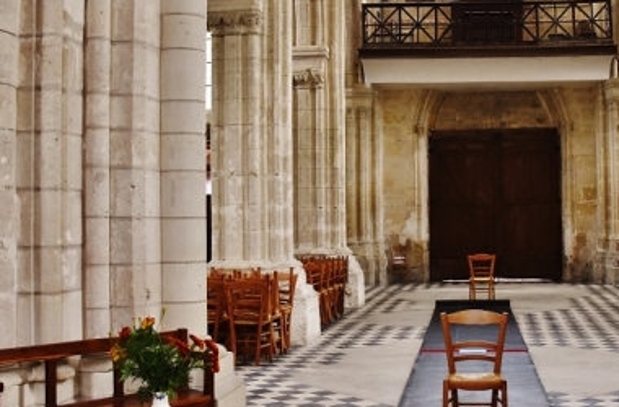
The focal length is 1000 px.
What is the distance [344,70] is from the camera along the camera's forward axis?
20.2 meters

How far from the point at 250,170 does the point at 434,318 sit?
3.89m

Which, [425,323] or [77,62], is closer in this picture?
[77,62]

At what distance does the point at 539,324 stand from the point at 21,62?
33.9 feet

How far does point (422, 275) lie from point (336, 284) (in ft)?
28.3

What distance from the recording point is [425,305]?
59.1 ft

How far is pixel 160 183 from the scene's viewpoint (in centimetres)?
727

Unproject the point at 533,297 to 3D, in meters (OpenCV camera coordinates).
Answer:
(4.39, 1.84, 19.43)

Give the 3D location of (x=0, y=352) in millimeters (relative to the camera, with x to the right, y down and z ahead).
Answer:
(-1658, 799, 5637)

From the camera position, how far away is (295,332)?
13.0 m

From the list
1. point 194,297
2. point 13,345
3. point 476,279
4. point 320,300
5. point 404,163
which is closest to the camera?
point 13,345

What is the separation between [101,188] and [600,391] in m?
5.20

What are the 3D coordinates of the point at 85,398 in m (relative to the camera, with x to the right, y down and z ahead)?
(-1.38, 1.20, 6.44)

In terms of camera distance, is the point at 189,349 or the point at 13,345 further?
the point at 13,345

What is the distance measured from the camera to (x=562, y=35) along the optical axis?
2266 cm

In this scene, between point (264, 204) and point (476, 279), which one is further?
point (476, 279)

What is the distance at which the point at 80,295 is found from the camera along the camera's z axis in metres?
6.46

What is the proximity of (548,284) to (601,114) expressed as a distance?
4128 millimetres

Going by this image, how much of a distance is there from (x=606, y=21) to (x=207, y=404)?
18107 millimetres

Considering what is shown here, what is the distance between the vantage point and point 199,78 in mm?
7301

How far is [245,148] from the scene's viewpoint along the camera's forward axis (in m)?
13.1

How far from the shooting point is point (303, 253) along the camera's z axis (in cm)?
1711

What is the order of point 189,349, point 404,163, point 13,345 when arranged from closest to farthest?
point 189,349 < point 13,345 < point 404,163
